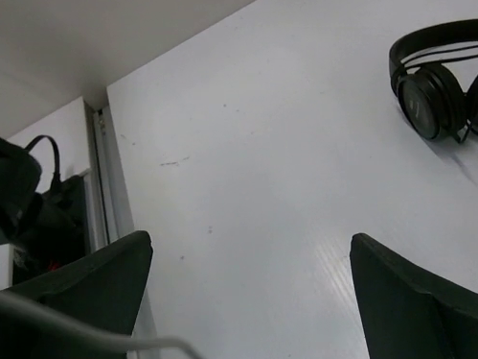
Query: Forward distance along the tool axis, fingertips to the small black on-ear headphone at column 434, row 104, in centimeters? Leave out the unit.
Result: 18.6
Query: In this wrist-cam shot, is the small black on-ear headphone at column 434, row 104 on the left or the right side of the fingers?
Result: right
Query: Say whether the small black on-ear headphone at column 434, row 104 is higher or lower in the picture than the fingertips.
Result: higher
